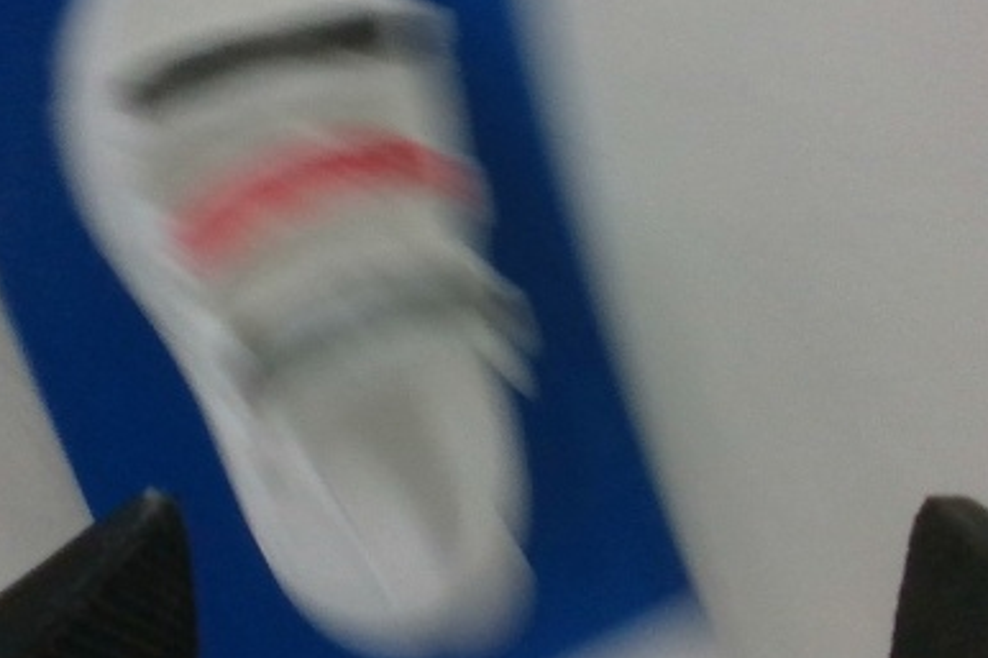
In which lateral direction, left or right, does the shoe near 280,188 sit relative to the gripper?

left

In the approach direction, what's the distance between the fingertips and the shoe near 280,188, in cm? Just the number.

8

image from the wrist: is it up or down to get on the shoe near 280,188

up

